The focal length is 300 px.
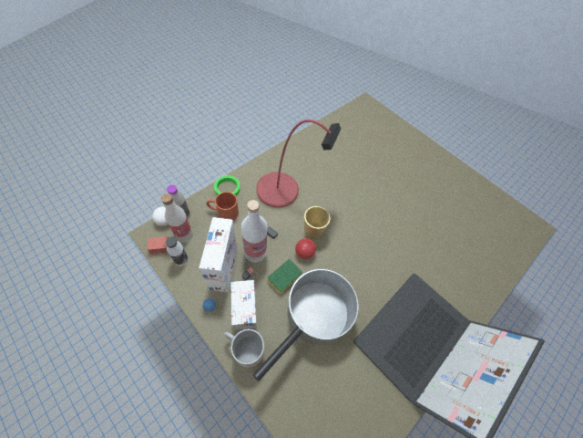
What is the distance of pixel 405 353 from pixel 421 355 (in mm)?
47

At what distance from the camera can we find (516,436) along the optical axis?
4.842 feet

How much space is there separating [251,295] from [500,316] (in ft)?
5.361

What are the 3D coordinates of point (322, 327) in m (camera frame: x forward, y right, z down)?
(0.941, 0.097, 0.334)

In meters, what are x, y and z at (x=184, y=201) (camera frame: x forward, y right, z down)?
(1.020, -0.359, -0.060)

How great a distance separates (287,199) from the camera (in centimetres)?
115.3

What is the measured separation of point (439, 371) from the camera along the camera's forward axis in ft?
2.897

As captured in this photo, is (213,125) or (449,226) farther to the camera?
(213,125)

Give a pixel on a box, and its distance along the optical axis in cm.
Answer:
(243,305), 88.4 cm

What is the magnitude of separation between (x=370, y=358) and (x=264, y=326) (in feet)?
1.077

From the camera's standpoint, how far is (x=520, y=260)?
3.681 ft

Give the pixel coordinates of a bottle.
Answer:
(177, 219)

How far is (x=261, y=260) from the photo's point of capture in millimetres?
1039

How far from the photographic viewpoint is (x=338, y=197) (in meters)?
1.199

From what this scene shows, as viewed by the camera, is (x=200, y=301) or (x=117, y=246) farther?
(x=117, y=246)

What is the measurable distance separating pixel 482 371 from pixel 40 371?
1.853 m

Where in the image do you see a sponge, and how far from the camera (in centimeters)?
[284,276], 98.5 centimeters

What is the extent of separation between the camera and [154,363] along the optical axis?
1.507 metres

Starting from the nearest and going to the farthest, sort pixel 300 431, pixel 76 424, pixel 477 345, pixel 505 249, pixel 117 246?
pixel 300 431 < pixel 477 345 < pixel 505 249 < pixel 76 424 < pixel 117 246

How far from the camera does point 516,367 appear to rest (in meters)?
0.779
